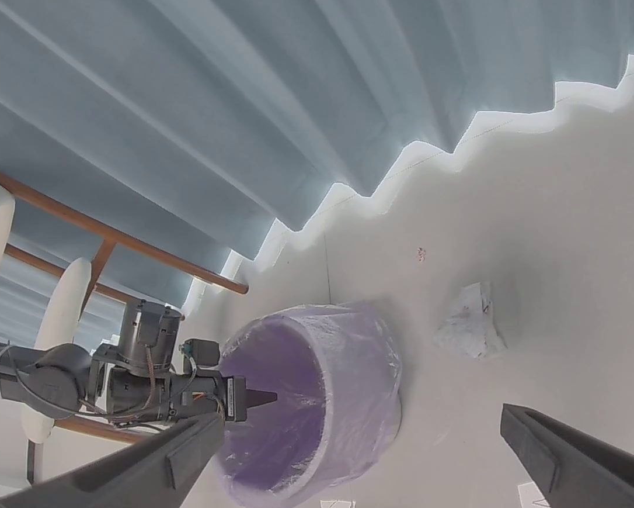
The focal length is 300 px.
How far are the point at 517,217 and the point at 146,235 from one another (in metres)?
0.882

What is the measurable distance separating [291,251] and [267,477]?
1.897 ft

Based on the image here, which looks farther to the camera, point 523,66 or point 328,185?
point 328,185

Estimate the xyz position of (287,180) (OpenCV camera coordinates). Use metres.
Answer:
(-0.071, -0.172, 0.704)

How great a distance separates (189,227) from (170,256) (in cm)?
14.4

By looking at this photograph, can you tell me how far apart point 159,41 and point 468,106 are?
0.620m

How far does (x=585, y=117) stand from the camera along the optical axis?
45.4 cm

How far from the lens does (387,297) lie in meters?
0.578

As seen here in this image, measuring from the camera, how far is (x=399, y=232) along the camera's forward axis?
0.632 meters

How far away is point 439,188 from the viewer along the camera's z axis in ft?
2.019

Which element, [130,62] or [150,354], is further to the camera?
[130,62]

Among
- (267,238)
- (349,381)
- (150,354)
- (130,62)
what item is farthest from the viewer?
(267,238)

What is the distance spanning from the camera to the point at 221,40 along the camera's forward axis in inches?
16.43

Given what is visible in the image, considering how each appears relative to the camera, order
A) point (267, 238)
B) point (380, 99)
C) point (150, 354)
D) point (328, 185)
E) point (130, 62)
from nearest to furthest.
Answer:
1. point (150, 354)
2. point (130, 62)
3. point (380, 99)
4. point (328, 185)
5. point (267, 238)

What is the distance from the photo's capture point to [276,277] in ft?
2.687

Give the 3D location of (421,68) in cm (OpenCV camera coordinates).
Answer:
(17.2, -32.5, 45.8)

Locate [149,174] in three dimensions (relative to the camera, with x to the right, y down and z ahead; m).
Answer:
(-0.378, -0.178, 0.637)

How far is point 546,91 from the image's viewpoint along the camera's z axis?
0.454 metres

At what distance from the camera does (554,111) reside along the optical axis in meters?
0.506

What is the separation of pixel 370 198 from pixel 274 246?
0.319 m

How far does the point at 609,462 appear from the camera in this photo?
37 mm

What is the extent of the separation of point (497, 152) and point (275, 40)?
48.7 centimetres

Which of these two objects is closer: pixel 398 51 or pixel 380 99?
pixel 398 51
